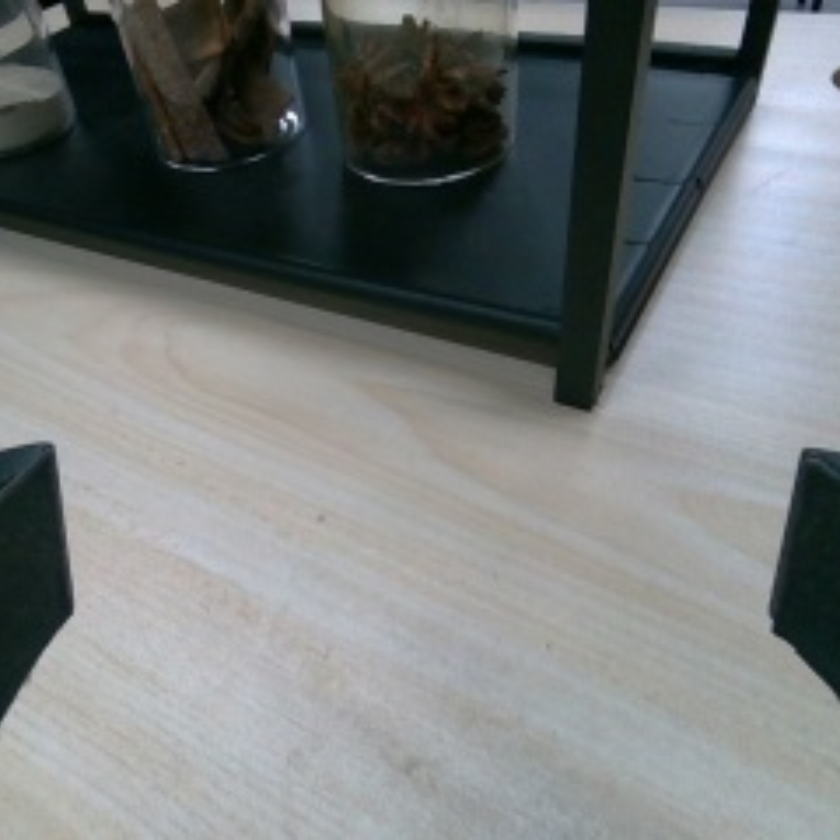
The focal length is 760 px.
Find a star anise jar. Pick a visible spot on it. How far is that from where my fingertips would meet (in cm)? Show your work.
Where the fingertips would meet: at (405, 465), depth ≈ 11.2 cm
Star anise jar: at (421, 54), depth ≈ 24.0 cm
Ahead = object depth - fingertip depth = 24.0 - 11.2 = 12.8 cm
Right of the fingertips ≈ 1.5 cm
Down from the fingertips ≈ -12.2 cm
Distance = √(ahead² + right² + down²) = √(12.8² + 1.5² + (-12.2)²) = 17.7 cm
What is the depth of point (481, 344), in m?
0.215
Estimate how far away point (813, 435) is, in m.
0.179
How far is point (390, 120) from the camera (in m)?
0.256
